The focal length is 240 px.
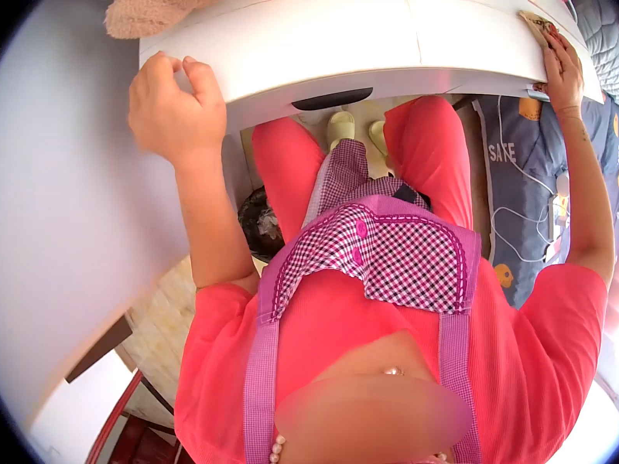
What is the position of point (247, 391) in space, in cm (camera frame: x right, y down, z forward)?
(-4.8, 12.1, 14.7)

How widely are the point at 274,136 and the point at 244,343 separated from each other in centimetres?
35.3

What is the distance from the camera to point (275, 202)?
47.2cm

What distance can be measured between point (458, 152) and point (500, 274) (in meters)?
0.736

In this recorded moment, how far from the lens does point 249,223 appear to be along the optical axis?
764mm

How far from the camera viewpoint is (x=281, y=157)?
16.80 inches

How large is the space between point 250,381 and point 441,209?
384mm

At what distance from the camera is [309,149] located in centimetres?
42.7

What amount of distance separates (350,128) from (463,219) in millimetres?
565

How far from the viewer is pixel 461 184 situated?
35.2 cm

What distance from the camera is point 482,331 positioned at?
0.435 feet

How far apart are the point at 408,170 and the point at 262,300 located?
0.365 meters

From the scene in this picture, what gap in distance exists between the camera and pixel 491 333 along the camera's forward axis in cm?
12.8

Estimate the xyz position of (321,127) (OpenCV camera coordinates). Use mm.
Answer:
(44, -403, 859)

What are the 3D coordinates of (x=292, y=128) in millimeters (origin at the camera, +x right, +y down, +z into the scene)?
(-32, -193, 415)

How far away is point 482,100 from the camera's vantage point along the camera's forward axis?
610 mm

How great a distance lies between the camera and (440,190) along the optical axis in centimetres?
36.5
